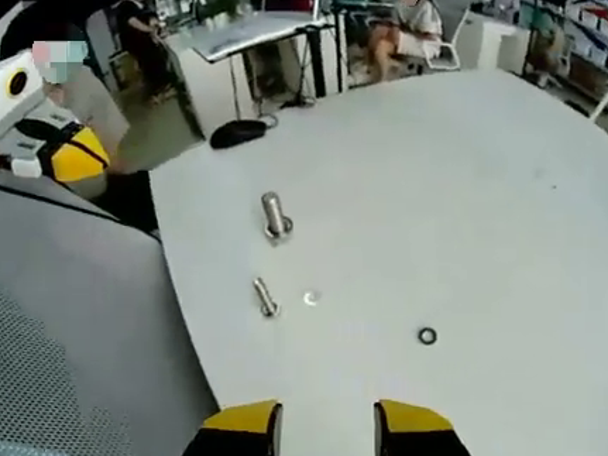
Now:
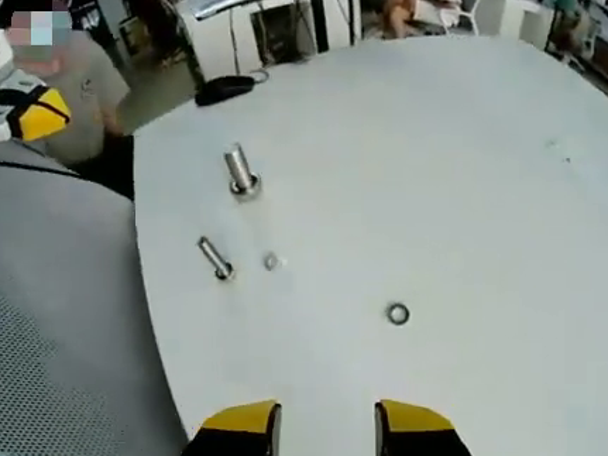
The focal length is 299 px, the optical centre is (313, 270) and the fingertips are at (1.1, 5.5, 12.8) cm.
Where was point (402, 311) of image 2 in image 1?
[430, 333]
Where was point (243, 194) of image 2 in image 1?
[277, 237]
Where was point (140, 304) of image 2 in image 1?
[182, 342]
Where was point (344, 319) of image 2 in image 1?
[382, 344]
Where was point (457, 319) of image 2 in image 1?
[475, 336]
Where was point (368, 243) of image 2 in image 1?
[395, 276]
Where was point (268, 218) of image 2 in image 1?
[303, 257]
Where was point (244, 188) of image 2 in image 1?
[278, 232]
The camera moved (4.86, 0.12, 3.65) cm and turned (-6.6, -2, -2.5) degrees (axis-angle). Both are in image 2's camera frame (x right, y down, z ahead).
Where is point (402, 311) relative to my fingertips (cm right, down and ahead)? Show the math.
Match in image 1: (430, 333)
Lens distortion: too large to triangulate
Depth ≈ 24.2 cm
Right of the camera ≈ 7.4 cm
Down from the camera ≈ 3.4 cm
Offset = (right, down, depth) − fingertips = (7.4, 3.4, 24.2) − (1.1, 5.5, 12.8) = (6.3, -2.1, 11.4) cm
Between the fingers? no
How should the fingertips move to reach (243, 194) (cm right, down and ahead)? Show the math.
Match in image 1: (277, 237)
Lens distortion: too large to triangulate
Depth ≈ 31.0 cm
Right of the camera ≈ -7.6 cm
Down from the camera ≈ -8.3 cm
Offset = (right, down, depth) − fingertips = (-7.6, -8.3, 31.0) − (1.1, 5.5, 12.8) = (-8.7, -13.8, 18.2) cm
Between the fingers? no
